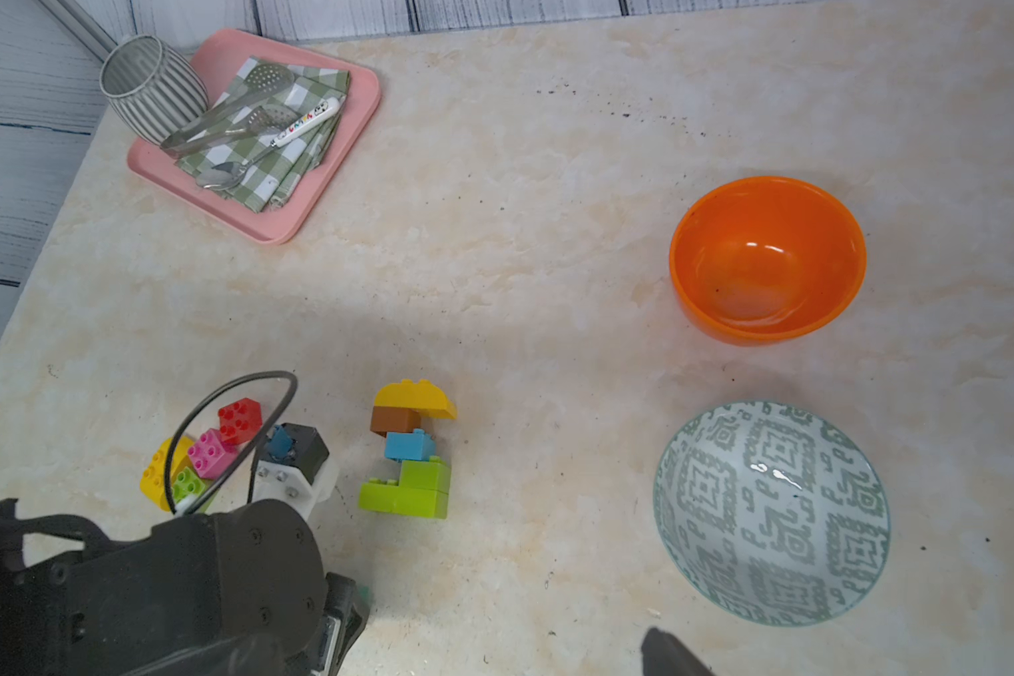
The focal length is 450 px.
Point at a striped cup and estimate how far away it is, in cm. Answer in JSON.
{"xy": [150, 88], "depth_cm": 47.6}
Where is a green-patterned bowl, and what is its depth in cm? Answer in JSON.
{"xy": [772, 512], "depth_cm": 28.3}
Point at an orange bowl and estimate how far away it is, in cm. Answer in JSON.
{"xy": [767, 262], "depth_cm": 31.5}
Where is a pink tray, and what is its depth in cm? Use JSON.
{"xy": [365, 96], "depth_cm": 48.5}
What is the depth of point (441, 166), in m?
0.442
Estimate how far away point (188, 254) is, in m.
0.515
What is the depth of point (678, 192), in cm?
36.7
